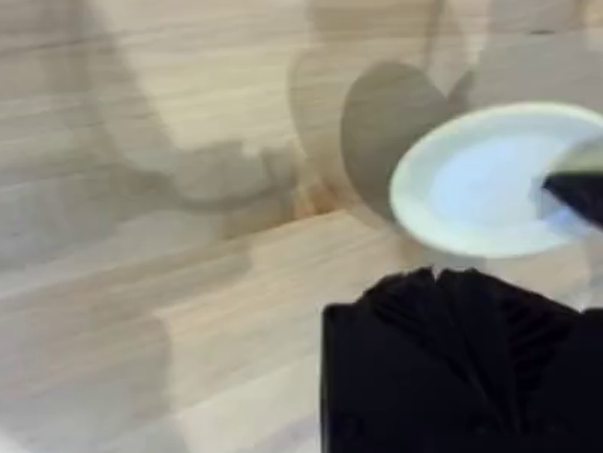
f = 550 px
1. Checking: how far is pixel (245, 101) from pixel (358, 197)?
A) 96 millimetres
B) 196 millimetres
A) 96 millimetres
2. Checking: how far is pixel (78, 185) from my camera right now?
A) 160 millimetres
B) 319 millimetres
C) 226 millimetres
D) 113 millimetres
C) 226 millimetres
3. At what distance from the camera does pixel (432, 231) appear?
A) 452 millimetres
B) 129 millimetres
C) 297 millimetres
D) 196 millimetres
C) 297 millimetres
